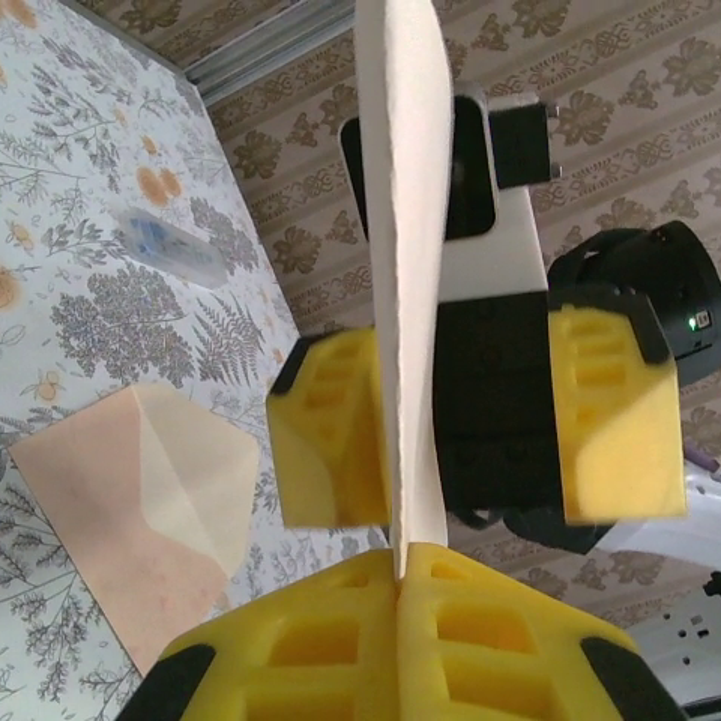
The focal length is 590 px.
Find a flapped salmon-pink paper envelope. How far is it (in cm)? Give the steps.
Position in the image: (141, 481)
Endpoints: (105, 400), (222, 601)
Size in the image = √((222 − 105)² + (601 − 400)²) = 233 px
Real size ≈ 16.4 cm
Depth = focal length × real size ÷ size in the image = 590 × 16.4 ÷ 233 = 41.5 cm
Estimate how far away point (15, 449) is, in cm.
30.6
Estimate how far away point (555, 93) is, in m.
0.724
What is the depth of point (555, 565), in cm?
79.4
